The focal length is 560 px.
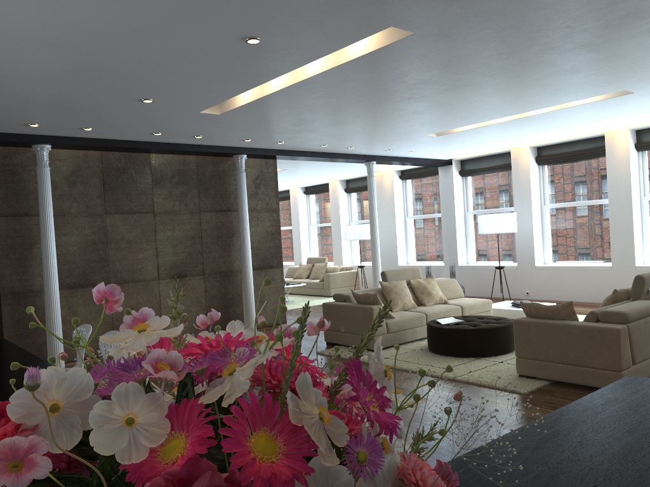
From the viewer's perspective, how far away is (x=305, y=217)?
16878 millimetres

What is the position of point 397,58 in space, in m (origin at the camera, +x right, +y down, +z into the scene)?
(0.62, -1.59, 4.84)

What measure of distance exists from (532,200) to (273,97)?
6.86 meters

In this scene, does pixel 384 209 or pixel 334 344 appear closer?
pixel 334 344

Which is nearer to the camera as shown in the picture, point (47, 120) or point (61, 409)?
point (61, 409)

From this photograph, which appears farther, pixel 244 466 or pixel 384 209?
pixel 384 209

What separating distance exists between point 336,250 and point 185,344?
15.0m

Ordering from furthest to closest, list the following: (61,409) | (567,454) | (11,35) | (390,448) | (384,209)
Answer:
(384,209) > (11,35) > (567,454) > (390,448) > (61,409)

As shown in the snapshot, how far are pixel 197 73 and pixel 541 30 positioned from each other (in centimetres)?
285

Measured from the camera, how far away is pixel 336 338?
758cm

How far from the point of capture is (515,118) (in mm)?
7973

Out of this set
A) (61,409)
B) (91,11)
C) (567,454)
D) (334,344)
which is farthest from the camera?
(334,344)

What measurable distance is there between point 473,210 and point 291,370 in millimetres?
12486

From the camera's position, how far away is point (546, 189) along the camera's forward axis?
11.1 meters

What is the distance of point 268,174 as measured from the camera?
9.77m

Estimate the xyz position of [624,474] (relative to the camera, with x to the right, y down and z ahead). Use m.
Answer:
(0.68, 0.52, 1.27)

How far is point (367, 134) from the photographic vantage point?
850 centimetres

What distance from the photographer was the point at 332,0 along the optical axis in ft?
11.7

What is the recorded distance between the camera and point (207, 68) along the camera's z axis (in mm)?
4780

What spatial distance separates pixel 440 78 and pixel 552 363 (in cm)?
293

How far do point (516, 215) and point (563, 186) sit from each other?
1.26m

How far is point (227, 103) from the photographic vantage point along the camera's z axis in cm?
642

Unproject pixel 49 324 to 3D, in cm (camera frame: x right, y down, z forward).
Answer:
(-354, 105, 722)
